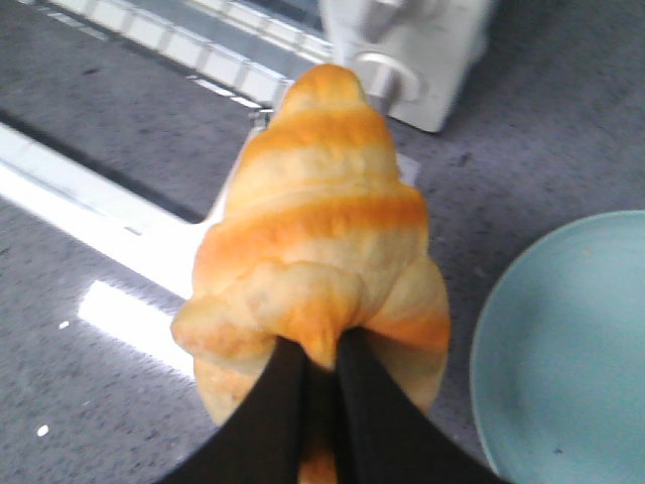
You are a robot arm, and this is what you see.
**What depth would a depth sensor at the camera report for the surface at (167, 332)? A rough figure will do. Don't use digits.**
twelve inches

**Estimate the distance between the camera and the surface at (84, 152). A rough figure will do. Don't use digits.**
thirteen inches

**Measure the surface at (58, 169) to the surface at (92, 288), straight line. A rough figure will do. Don't use digits.**
three inches

**Is the surface at (310, 444) nearer to the camera than the surface at (276, 108), or the other way round?**
the surface at (310, 444)

**If you stretched a string from the surface at (84, 152) straight to the surface at (267, 167), how long would it be? A rough figure will do. Don't use digits.**
ten inches

